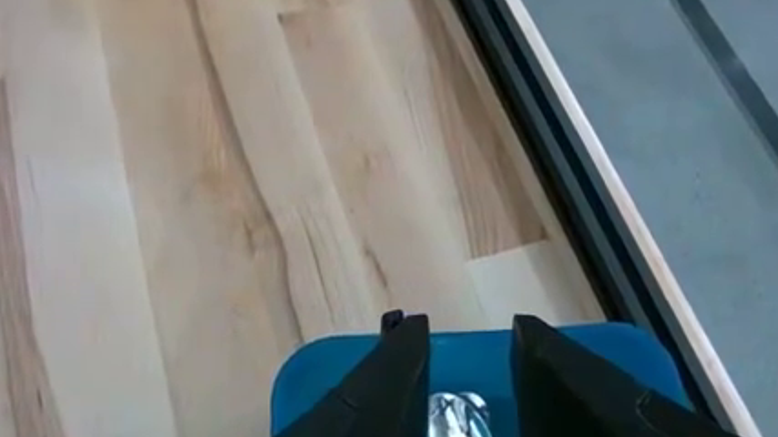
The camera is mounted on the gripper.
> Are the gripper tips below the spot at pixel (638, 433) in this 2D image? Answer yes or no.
No.
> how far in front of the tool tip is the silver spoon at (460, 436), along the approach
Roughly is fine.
About 8 cm, forward only.
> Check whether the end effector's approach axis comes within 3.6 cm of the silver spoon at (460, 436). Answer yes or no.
no
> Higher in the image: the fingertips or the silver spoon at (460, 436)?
In the image, the fingertips appear higher than the silver spoon at (460, 436).
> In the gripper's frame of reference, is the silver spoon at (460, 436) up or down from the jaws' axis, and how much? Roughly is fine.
The gripper should go 8 cm down.
